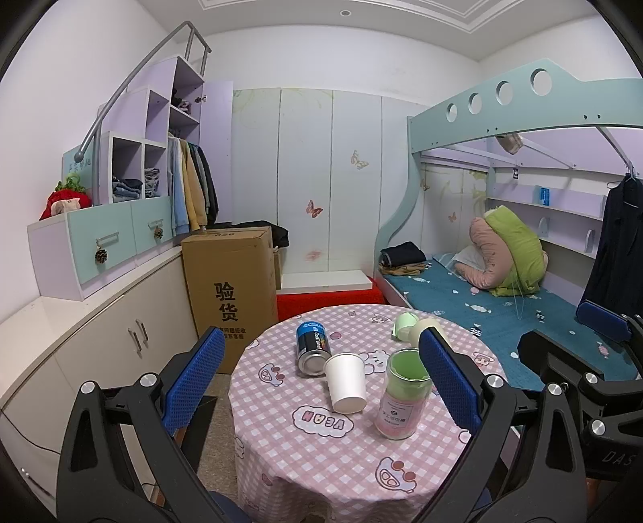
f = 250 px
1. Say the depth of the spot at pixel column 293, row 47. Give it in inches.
The depth is 56.7 in.
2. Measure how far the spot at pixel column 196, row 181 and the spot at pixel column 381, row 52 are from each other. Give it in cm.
Straight line: 183.3 cm.
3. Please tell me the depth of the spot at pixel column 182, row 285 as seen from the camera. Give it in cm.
Estimated at 112.0 cm.
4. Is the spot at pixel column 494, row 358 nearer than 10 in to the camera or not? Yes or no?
No.
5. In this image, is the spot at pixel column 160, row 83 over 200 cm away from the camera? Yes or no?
No.
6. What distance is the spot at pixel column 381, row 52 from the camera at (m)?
Roughly 1.517 m.
